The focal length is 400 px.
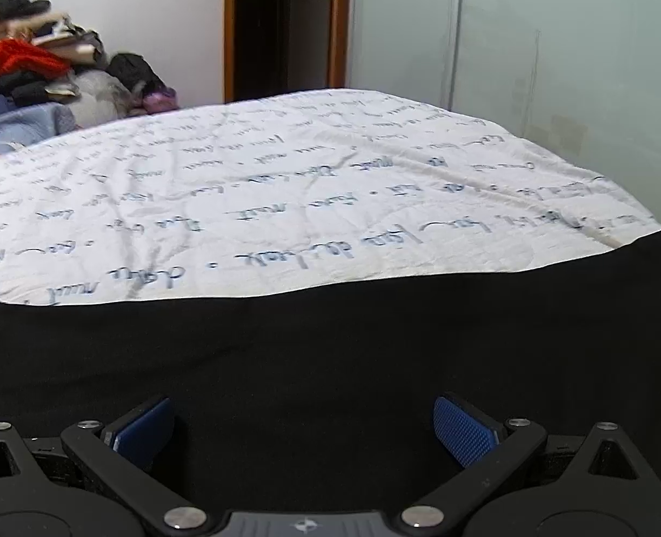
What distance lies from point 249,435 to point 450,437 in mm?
70

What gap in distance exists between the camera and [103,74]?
6.068ft

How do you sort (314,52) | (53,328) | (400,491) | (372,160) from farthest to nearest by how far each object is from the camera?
(314,52)
(372,160)
(53,328)
(400,491)

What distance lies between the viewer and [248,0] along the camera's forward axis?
3.20 meters

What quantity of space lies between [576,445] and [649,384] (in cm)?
12.8

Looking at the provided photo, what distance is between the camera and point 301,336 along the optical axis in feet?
0.57

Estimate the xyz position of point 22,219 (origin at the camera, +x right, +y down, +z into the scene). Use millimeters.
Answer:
(-269, -50, 282)

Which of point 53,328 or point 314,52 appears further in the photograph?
point 314,52

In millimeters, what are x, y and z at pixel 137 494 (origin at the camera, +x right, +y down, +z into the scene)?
(-36, 42, 62)

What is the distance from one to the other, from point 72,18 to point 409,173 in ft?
8.79

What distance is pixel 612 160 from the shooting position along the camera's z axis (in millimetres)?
589

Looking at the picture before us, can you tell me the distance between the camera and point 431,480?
0.12 m

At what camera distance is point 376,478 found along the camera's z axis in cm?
12.1

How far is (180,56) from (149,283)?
8.682 ft

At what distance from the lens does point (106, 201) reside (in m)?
0.31

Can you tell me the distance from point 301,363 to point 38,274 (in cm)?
18.7

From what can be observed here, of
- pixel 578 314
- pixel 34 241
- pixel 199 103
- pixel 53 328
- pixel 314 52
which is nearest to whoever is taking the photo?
pixel 53 328

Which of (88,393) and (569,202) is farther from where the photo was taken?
(569,202)

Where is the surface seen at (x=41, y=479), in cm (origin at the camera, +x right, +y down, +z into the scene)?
(-5.6, 4.0, 5.6)

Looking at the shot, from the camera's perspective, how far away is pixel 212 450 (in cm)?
12.4

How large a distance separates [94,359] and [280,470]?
0.10 meters

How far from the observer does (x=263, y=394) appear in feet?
0.48

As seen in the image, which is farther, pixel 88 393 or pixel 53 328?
pixel 53 328
